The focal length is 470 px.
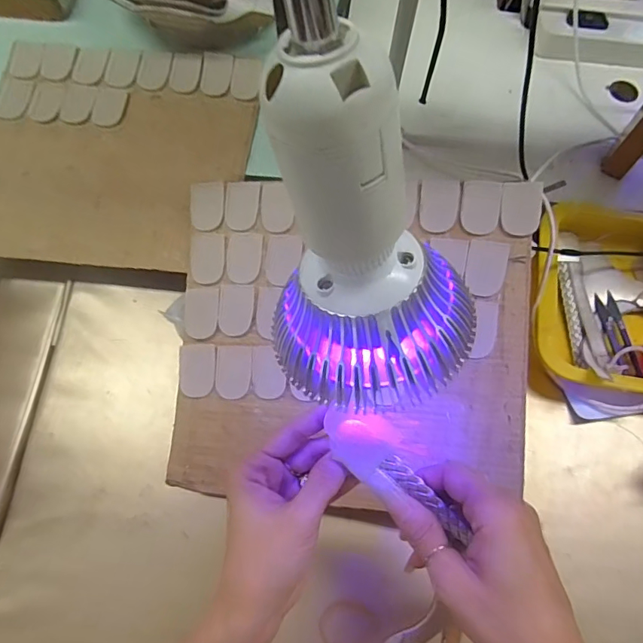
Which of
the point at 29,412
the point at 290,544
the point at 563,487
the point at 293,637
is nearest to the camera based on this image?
the point at 290,544

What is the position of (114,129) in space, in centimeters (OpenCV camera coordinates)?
(-21.7, -20.1, 54.4)

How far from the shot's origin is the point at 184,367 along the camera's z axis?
439 millimetres

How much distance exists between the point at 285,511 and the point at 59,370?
1.032 ft

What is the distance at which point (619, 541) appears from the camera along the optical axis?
383 millimetres

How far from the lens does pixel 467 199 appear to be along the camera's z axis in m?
0.410

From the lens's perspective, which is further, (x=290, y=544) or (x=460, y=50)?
(x=460, y=50)

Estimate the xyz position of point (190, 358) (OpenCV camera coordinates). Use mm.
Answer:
(-118, 35, 439)

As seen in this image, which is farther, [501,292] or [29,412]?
[29,412]

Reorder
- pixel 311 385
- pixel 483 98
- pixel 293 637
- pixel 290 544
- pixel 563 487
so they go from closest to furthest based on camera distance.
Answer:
pixel 311 385
pixel 290 544
pixel 293 637
pixel 563 487
pixel 483 98

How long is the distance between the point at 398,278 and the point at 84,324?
40.8 cm

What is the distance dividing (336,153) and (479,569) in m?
0.215

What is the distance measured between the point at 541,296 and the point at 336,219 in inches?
13.90

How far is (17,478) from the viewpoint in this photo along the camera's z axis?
43.2 cm

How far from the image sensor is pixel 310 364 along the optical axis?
0.205 m

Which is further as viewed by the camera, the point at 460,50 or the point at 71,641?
the point at 460,50

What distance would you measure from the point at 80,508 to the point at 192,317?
193 millimetres

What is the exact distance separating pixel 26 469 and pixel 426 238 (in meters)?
0.411

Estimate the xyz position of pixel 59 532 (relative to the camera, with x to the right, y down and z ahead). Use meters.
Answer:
(-0.223, 0.183, 0.409)

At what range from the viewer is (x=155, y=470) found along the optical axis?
1.391 feet

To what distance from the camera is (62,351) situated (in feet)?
1.566

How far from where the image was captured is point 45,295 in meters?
0.508

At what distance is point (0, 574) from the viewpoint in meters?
0.399
